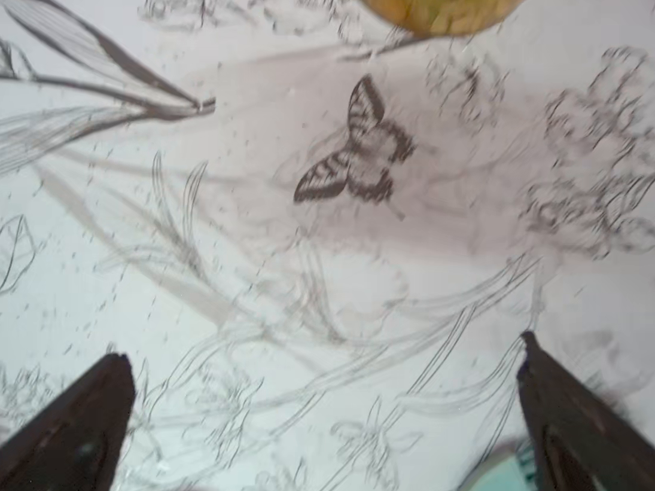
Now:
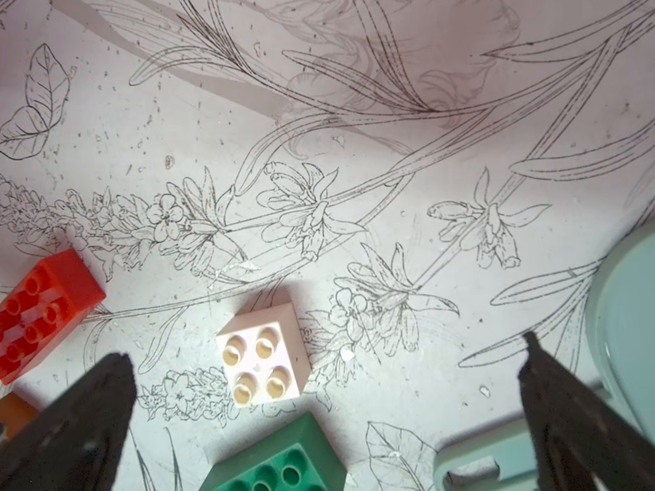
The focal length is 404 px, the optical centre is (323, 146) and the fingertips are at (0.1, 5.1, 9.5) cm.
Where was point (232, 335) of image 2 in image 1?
out of view
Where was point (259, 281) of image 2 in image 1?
[169, 485]
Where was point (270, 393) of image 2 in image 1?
out of view
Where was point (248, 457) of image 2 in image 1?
out of view
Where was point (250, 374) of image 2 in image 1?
out of view
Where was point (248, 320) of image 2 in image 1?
out of view
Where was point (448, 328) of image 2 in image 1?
out of view
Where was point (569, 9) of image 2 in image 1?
[440, 283]
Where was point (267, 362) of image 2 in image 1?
out of view
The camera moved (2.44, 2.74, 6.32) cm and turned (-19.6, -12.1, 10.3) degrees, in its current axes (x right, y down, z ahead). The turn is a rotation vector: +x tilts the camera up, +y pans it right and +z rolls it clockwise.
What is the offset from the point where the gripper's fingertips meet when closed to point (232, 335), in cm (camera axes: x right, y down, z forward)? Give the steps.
Match in image 1: out of view, so can't triangulate
Depth ~ 17.7 cm
Right of the camera ~ -4.0 cm
Down from the camera ~ 7.7 cm
Offset = (right, down, depth) - fingertips = (-4.0, 7.7, 17.7) - (0.1, 5.1, 9.5) = (-4.1, 2.6, 8.2) cm
Is that point where the fingertips would close? no
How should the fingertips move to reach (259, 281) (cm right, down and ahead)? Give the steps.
Match in image 1: (169, 485)
Lens distortion: small, but non-square pixels can throw off triangulation
Depth ~ 19.4 cm
Right of the camera ~ -3.1 cm
Down from the camera ~ 6.1 cm
Offset = (right, down, depth) - fingertips = (-3.1, 6.1, 19.4) - (0.1, 5.1, 9.5) = (-3.2, 1.0, 9.9) cm
Is that point where the fingertips would close? no
